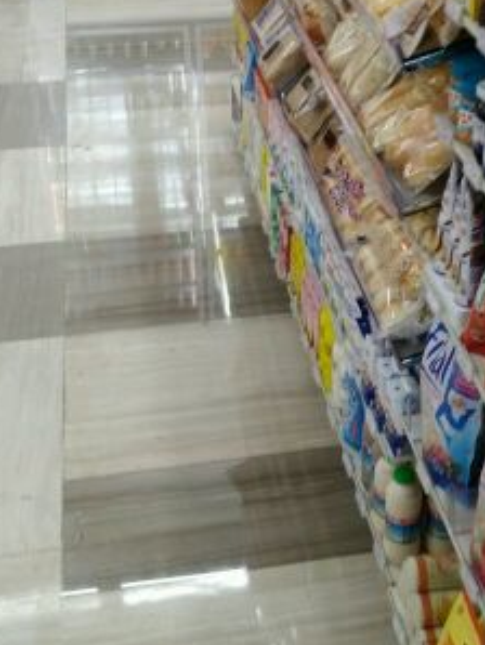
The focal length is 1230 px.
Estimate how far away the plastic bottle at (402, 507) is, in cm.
197.8
